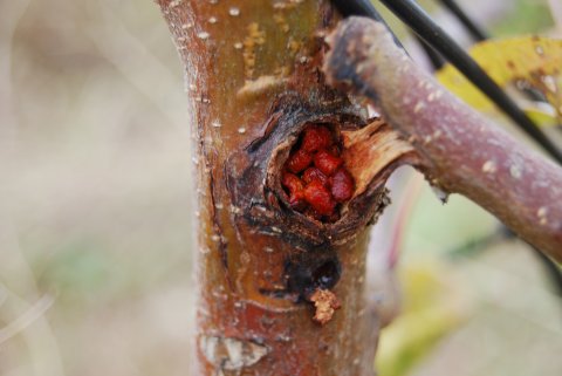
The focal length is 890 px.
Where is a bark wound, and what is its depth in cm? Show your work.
Pixel: (299, 226)
Opposite edges: (289, 299), (331, 102)
Apparent size = sqrt((331 - 289)**2 + (299 - 102)**2) = 201 px
Physical size ~ 3.4 cm
Distance from the camera = focal length * physical size / apparent size = 890 * 3.4 / 201 = 15.1 cm
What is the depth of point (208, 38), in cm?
14.8
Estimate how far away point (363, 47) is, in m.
0.128
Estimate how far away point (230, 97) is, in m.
0.152
